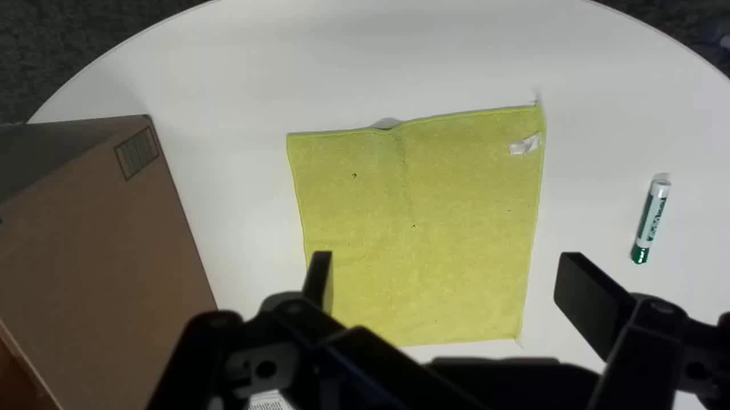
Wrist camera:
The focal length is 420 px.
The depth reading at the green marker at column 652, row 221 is 539 mm.
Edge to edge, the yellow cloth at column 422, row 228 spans 311 mm.
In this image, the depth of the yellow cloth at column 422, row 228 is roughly 558 mm.
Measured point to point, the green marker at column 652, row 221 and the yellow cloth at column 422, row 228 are 293 mm apart.
